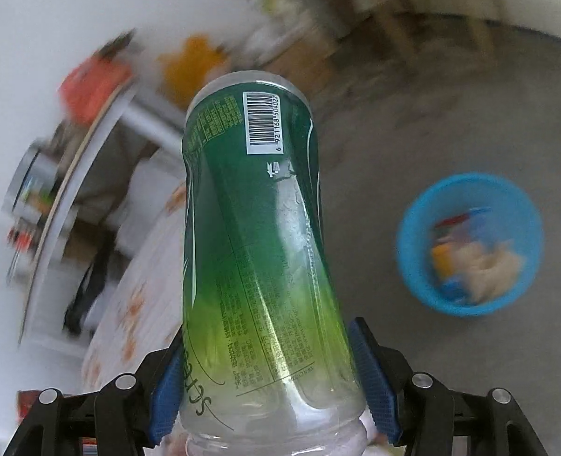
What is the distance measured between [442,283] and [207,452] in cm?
50.6

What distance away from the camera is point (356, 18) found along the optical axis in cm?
114.4

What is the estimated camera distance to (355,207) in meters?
0.83

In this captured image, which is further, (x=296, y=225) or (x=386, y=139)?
(x=386, y=139)

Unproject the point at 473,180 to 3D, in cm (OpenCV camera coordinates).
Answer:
(33.9, -9.3, 42.2)

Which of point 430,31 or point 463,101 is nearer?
point 463,101

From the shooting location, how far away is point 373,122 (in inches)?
36.95

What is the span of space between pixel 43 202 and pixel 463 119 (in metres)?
1.27

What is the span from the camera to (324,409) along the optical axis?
7.2cm

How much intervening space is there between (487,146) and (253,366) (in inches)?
32.40

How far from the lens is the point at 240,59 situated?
1452 millimetres

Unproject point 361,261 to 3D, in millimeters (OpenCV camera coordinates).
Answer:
(214, 86, 740)

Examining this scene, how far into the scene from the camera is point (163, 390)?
0.232ft

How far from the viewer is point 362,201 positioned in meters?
0.82

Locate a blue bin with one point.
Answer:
[470, 247]

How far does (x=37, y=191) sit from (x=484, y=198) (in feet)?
3.69

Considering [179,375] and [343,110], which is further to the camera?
[343,110]

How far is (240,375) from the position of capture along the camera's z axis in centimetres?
7.6
